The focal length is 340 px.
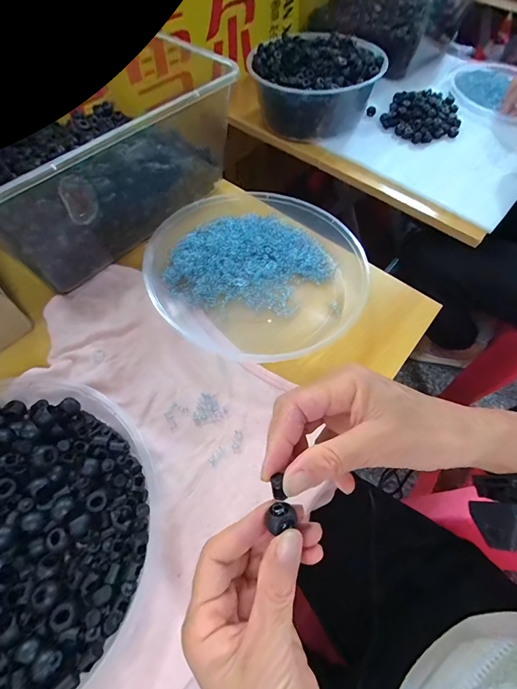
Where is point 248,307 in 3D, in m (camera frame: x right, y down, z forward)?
(-0.011, -0.040, 0.366)

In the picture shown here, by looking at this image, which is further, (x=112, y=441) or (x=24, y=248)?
(x=24, y=248)

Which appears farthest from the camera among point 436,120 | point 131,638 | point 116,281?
point 436,120

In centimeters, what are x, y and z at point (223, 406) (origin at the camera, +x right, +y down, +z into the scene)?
(-3.3, 5.8, 31.2)

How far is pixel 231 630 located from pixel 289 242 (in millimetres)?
358

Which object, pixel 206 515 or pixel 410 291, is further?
pixel 410 291

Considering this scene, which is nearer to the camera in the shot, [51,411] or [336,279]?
[51,411]

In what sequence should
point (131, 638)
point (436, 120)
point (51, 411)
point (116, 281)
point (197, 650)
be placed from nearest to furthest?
point (197, 650) → point (131, 638) → point (51, 411) → point (116, 281) → point (436, 120)

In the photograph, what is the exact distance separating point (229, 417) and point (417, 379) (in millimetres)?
775

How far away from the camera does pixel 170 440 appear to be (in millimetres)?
297

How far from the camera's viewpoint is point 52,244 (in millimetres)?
319

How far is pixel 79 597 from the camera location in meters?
0.23

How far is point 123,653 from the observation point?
0.22 meters

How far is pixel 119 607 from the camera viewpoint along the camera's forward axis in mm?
220

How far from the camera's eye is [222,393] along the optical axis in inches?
12.48

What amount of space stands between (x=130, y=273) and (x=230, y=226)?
0.13m

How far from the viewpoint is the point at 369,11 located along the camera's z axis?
68.4 centimetres

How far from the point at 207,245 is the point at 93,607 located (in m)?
0.34

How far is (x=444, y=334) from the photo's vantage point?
83.0 centimetres

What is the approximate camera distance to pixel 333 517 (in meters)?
0.40

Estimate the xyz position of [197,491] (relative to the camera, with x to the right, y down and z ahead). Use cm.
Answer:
(-5.1, 12.2, 27.9)

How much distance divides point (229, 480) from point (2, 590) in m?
0.17

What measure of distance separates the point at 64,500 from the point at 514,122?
90.1 cm
